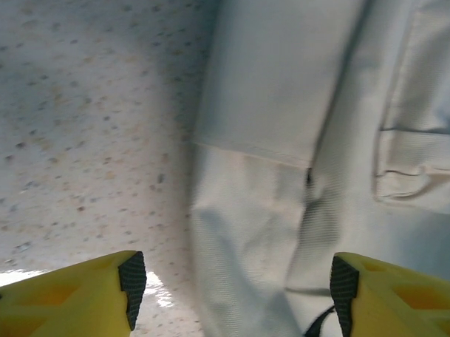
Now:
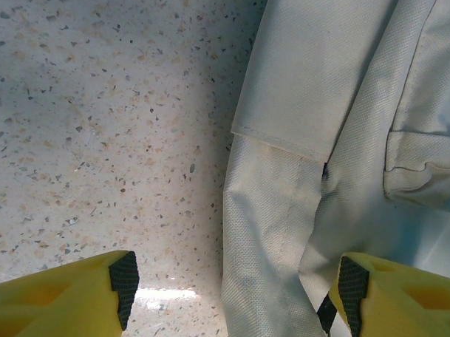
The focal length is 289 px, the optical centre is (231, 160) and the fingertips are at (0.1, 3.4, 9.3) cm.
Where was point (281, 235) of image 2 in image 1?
[262, 251]
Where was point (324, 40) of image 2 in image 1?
[298, 26]
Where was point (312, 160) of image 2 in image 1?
[292, 167]
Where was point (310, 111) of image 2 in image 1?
[286, 113]
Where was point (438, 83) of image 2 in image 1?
[435, 71]
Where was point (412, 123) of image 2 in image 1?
[405, 120]
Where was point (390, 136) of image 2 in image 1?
[380, 136]
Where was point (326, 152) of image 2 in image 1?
[307, 157]
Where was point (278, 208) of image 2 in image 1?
[257, 221]
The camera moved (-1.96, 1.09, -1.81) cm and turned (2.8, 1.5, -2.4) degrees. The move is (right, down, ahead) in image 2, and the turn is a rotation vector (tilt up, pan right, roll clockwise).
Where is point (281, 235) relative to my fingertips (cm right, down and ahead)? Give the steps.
Same point in image 1: (262, 251)
Lens distortion: small
Corrected for the turn = (262, 251) rotated by (-2.8, -1.5, 2.4) degrees = (251, 268)
Shift in y = 268 - 235 = 33 px
Pixels from centre = 268 - 160 = 108 px
Depth = (focal length × move down - pixels from centre × move ahead) / shift = (289 × 1.09 - 108 × (-1.81)) / 33 = (315.01 - (-195.48)) / 33 = 510.49 / 33 = 15.5 cm
Right of the camera = (x - centre x) × depth / focal length = (281 - 231) × 15.5 / 289 = 2.7 cm
Down from the camera = (y - centre y) × depth / focal length = (235 - 160) × 15.5 / 289 = 4.0 cm
Offset = (right, down, depth) - fingertips = (2.7, 4.0, 15.5) - (0.1, 3.4, 9.3) = (2.6, 0.6, 6.2) cm
Between the fingers? no
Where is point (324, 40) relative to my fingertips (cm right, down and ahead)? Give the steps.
Same point in image 1: (298, 26)
Lens distortion: small
Corrected for the turn = (298, 26) rotated by (-2.8, -1.5, 2.4) degrees = (294, 46)
Shift in x = 294 - 324 = -30 px
Pixels from centre = 294 - 231 = 63 px
Depth = (focal length × move right - pixels from centre × move ahead) / shift = (289 × (-1.96) - 63 × (-1.81)) / (-30) = (-566.44 - (-114.03)) / (-30) = -452.41 / (-30) = 15.1 cm
Right of the camera = (x - centre x) × depth / focal length = (324 - 231) × 15.1 / 289 = 4.9 cm
Down from the camera = (y - centre y) × depth / focal length = (40 - 160) × 15.1 / 289 = -6.3 cm
Offset = (right, down, depth) - fingertips = (4.9, -6.3, 15.1) - (0.1, 3.4, 9.3) = (4.8, -9.7, 5.8) cm
Between the fingers? no
